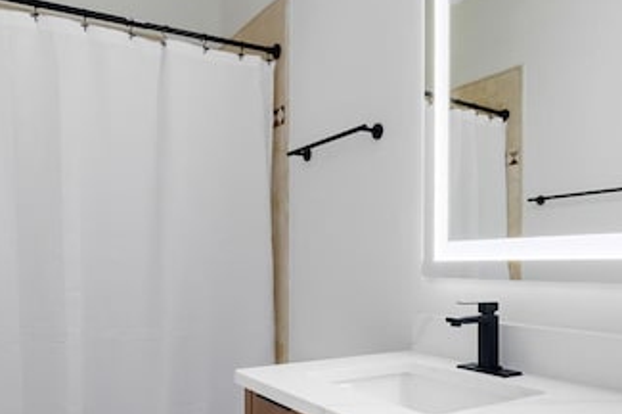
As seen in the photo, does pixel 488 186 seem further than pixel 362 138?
No

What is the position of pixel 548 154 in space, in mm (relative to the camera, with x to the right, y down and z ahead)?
(499, -109, 1217)

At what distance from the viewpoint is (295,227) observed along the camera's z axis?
2.13m

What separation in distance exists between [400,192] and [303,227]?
58 cm

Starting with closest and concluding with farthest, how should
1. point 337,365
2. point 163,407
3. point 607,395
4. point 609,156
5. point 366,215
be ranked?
point 607,395
point 609,156
point 337,365
point 366,215
point 163,407

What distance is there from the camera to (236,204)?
87.5 inches

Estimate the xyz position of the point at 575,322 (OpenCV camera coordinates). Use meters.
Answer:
(0.51, 0.22, 1.09)

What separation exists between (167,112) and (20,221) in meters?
0.60

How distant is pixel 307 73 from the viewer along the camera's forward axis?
6.79 feet

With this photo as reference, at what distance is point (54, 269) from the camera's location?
6.34ft

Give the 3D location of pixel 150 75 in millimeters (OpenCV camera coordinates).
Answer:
(-551, -448, 2157)

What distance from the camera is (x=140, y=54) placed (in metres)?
2.14

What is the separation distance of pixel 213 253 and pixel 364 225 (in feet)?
2.32

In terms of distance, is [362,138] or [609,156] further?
[362,138]

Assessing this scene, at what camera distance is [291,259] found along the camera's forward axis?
2.15 m

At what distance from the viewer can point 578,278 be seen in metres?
1.10

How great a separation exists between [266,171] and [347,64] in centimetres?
60

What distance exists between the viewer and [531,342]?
1132 mm

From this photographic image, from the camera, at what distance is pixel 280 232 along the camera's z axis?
7.34 ft

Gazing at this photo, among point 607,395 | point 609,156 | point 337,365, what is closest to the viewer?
point 607,395

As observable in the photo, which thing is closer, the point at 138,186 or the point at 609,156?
the point at 609,156

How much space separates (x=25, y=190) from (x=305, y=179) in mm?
885

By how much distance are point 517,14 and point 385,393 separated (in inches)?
35.0
